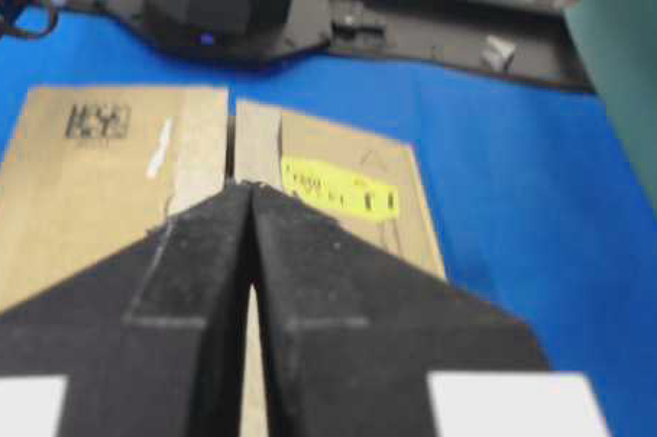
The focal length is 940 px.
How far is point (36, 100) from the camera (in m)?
0.472
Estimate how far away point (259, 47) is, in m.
0.783
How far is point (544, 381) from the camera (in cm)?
8.4
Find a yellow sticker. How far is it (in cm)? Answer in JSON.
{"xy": [327, 187], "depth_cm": 46.3}
